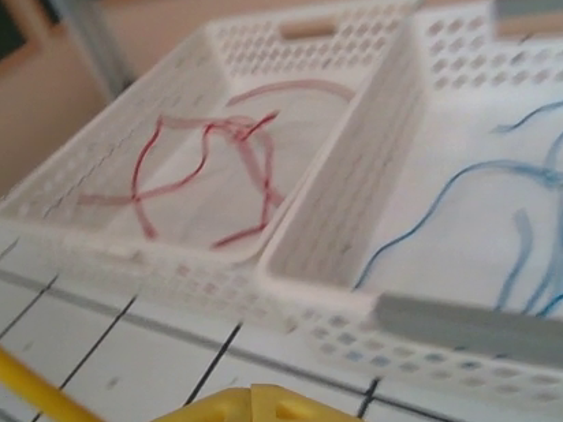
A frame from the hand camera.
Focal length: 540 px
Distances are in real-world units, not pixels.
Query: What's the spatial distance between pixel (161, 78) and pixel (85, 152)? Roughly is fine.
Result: About 0.12 m
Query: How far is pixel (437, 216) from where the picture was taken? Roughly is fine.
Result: About 0.37 m
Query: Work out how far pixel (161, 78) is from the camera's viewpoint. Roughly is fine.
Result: About 0.55 m
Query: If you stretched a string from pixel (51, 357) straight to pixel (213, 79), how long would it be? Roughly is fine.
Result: About 0.36 m
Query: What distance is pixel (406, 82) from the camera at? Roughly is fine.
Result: About 0.43 m
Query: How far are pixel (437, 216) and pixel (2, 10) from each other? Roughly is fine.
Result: About 0.62 m
